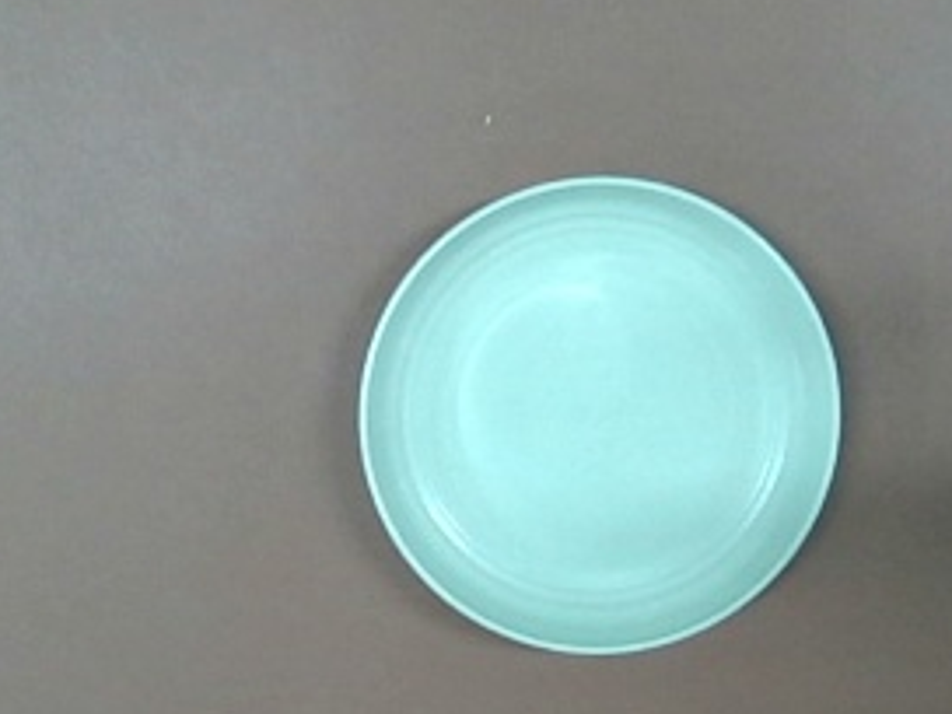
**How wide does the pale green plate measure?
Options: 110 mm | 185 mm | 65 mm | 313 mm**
185 mm

